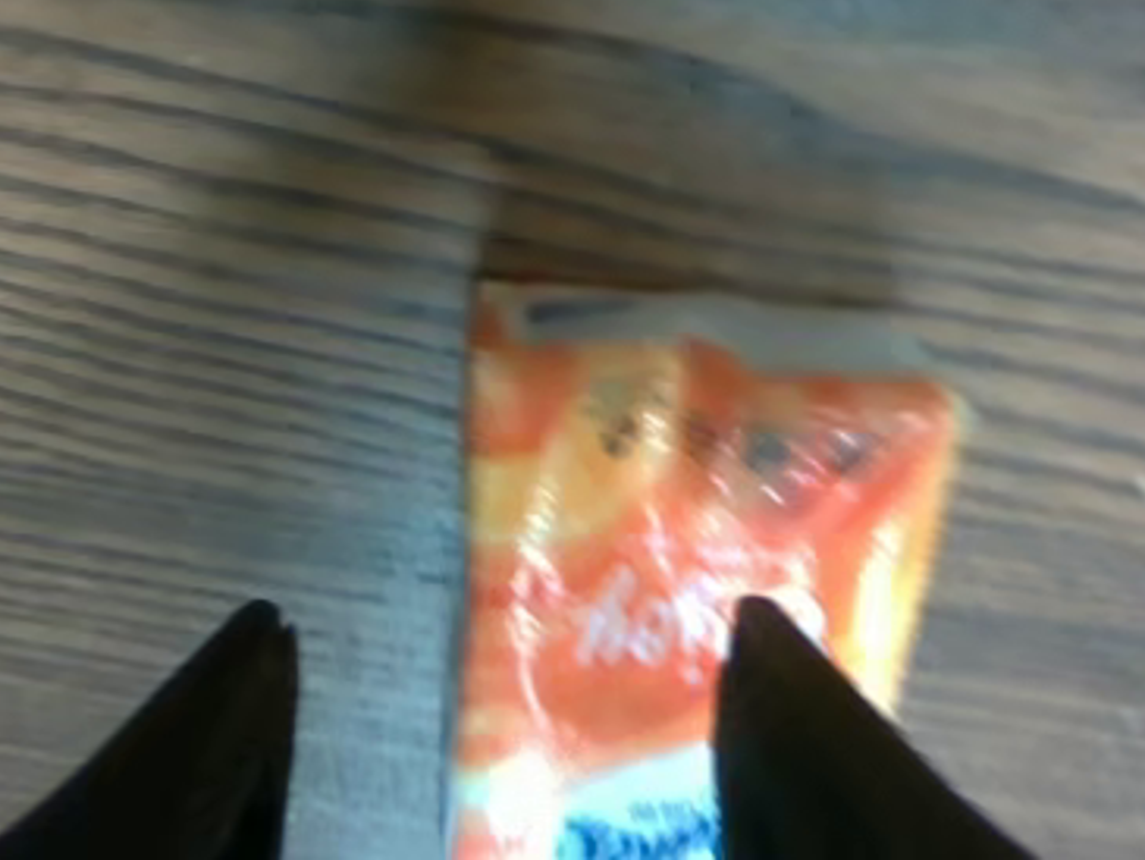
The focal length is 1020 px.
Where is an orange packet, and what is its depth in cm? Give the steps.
Pixel: (716, 434)
Edge pixels: (471, 571), (922, 591)
Apparent span = sqrt((922 - 471)**2 + (591 - 571)**2) = 451 px
Real span ~ 5.5 cm
Distance = focal length * real span / apparent span = 1020 * 5.5 / 451 = 12.4 cm
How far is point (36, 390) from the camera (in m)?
0.137
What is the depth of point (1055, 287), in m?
0.124
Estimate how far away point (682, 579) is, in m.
0.118
